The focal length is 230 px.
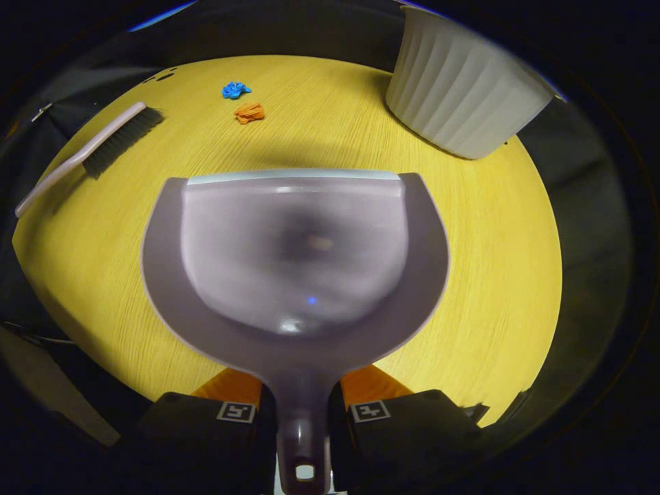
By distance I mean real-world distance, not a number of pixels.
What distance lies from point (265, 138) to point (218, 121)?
0.085 m

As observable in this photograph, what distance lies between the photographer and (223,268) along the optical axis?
0.467ft

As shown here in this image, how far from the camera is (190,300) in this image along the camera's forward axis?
0.118 meters

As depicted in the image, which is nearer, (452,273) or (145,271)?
(145,271)

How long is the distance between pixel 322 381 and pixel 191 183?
0.183 meters

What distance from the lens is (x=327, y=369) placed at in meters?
0.098

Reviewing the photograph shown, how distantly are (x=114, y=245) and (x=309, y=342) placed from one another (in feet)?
0.725

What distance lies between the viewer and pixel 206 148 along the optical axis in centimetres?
19.4

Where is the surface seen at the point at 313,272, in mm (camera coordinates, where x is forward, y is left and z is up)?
(152, 11, -20)

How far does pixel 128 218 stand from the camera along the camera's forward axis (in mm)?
157

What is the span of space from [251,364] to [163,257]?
96mm

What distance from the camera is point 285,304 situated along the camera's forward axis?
0.141 meters

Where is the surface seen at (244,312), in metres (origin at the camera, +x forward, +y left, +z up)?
(0.135, 0.057, -0.050)

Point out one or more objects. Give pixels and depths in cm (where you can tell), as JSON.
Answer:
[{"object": "mauve dustpan", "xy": [295, 254], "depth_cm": 15.4}, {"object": "orange scrap", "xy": [249, 112], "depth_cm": 19.6}, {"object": "blue scrap", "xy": [234, 89], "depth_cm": 22.6}, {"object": "ribbed pale garbage bin", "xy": [460, 103]}, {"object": "broom", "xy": [89, 155]}]

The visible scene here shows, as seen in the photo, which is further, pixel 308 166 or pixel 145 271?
pixel 308 166

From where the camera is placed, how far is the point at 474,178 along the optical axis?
8.84 inches

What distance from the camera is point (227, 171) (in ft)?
0.609
